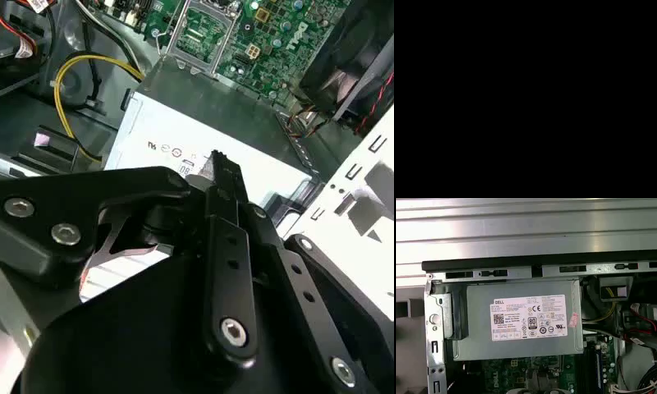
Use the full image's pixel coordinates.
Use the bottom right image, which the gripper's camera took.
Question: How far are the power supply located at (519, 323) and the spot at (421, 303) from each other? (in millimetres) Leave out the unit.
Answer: 223

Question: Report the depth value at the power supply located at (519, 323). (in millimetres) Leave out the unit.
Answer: 224

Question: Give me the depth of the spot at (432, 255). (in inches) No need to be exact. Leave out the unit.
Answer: 15

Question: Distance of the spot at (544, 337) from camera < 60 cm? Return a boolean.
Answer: True

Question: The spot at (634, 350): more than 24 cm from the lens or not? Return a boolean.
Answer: True

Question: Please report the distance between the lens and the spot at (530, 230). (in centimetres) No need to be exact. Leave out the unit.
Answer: 38

